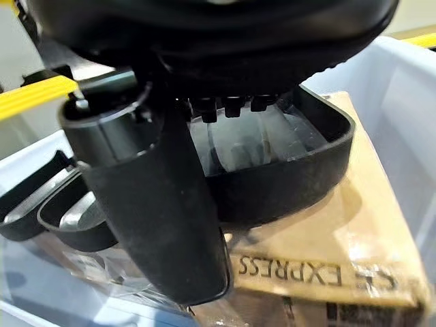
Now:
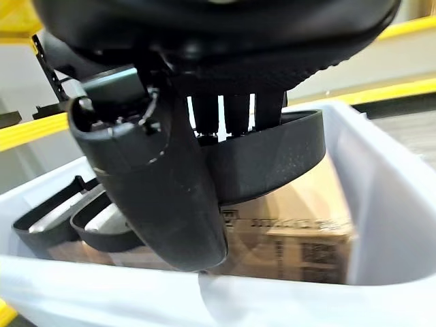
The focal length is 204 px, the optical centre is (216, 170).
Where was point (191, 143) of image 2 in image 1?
on the gripper
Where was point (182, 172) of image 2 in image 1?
on the gripper
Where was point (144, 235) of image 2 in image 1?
on the gripper
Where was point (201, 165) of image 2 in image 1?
on the gripper
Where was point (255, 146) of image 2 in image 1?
moved
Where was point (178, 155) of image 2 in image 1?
on the gripper
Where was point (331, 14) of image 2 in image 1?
on the gripper
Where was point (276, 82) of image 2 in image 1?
on the gripper
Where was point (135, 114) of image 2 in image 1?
on the gripper
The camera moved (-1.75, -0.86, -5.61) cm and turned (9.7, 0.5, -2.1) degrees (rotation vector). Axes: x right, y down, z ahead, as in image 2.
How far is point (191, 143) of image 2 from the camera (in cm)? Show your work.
In image 1: it moves with the camera, so can't triangulate
Estimated depth ≈ 6.6 cm
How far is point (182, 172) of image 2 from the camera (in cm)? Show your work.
In image 1: it moves with the camera, so can't triangulate
Estimated depth ≈ 6.3 cm
